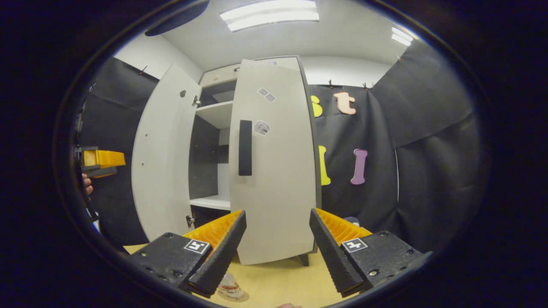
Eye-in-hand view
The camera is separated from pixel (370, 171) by 85.5 cm.
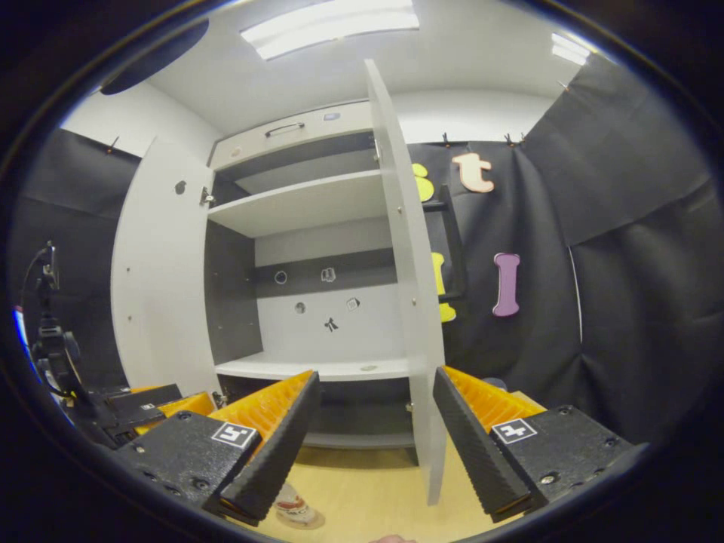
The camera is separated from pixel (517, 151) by 90.9 cm.
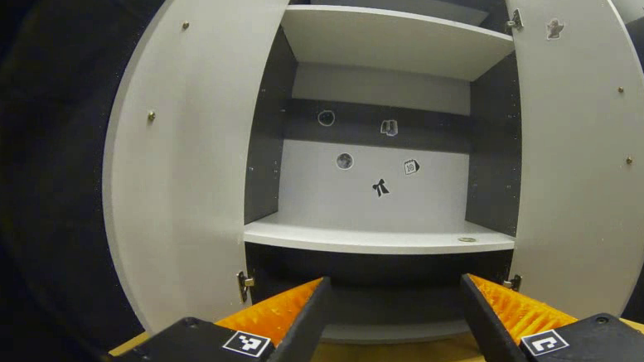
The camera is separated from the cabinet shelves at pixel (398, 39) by 44.5 cm.
